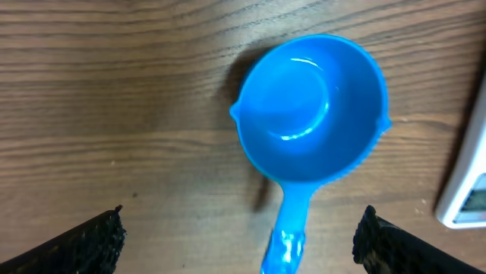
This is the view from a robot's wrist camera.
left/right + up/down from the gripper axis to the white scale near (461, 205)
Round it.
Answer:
The alignment correction needed for the white scale near (461, 205) in the end effector's frame is 0.19 metres right and 0.07 metres down.
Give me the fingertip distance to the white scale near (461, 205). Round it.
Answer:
The white scale near (461, 205) is 0.22 metres away.
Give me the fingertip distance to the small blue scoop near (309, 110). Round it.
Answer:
The small blue scoop near (309, 110) is 0.11 metres away.
